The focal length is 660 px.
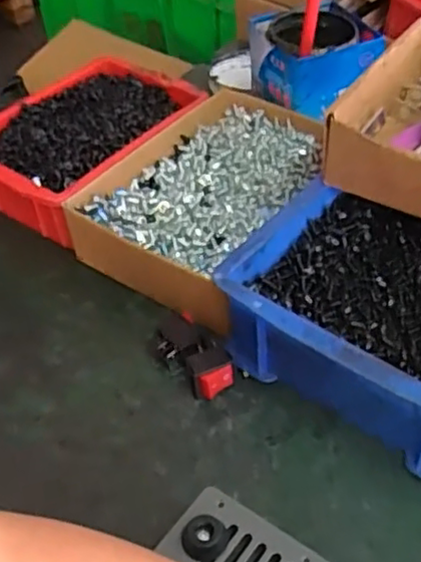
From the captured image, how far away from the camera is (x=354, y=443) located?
1.387 feet

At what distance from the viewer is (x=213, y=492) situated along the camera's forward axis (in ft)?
1.28

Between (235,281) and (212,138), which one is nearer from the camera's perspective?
(235,281)

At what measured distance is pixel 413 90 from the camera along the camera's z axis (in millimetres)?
549

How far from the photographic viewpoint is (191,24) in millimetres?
1011

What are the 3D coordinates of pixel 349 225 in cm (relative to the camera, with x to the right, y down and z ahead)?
(10.4, -4.0, 49.2)

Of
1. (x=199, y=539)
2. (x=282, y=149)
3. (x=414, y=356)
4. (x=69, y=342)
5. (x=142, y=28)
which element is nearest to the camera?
(x=199, y=539)

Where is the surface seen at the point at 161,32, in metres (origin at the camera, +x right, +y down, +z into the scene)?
(-0.068, -0.369, 1.056)

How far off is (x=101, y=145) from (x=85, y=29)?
0.50 m

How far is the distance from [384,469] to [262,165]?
29.4cm

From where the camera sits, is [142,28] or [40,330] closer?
[40,330]

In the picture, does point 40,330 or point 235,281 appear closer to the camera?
point 235,281

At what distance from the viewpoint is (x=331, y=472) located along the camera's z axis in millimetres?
410

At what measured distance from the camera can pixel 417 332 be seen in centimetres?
43.4

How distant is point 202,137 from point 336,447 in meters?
0.31

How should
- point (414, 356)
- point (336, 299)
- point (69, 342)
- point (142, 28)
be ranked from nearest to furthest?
point (414, 356)
point (336, 299)
point (69, 342)
point (142, 28)

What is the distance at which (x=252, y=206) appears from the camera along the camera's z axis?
0.56 m

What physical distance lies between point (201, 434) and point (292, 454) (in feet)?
0.20

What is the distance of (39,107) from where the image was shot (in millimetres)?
620

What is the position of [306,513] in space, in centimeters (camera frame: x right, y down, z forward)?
(5.9, 14.3, 39.3)

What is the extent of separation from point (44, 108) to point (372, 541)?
455 millimetres

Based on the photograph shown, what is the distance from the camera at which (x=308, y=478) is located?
409mm

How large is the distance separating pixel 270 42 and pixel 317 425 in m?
0.36
